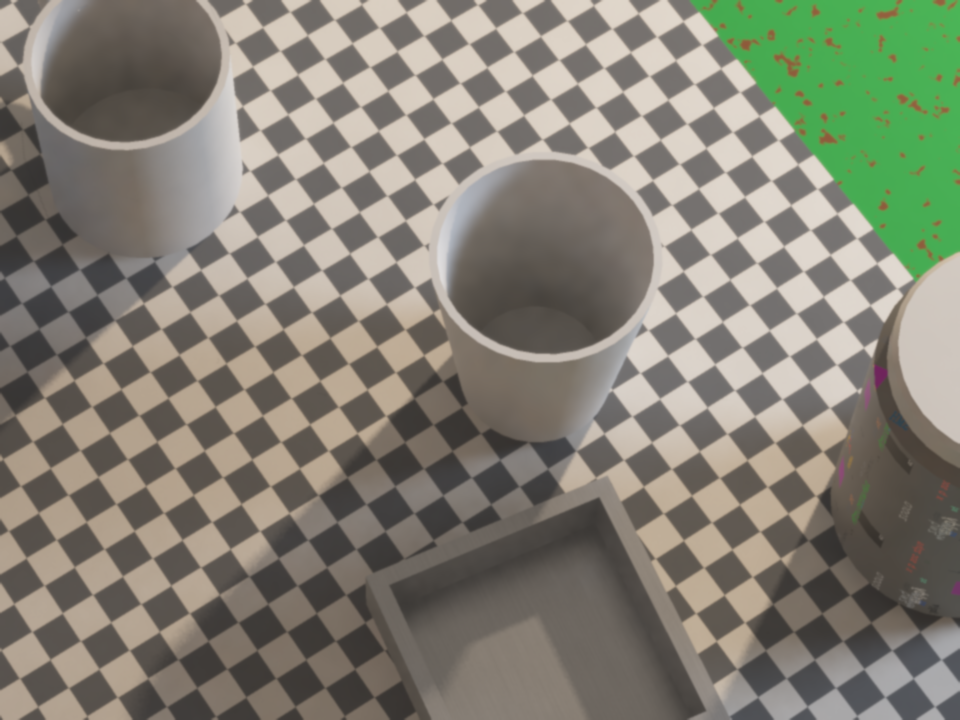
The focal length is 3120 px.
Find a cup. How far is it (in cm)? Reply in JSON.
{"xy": [542, 288], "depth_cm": 119.3}
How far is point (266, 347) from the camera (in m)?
1.199
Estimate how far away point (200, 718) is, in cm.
113.9
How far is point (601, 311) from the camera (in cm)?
118.2
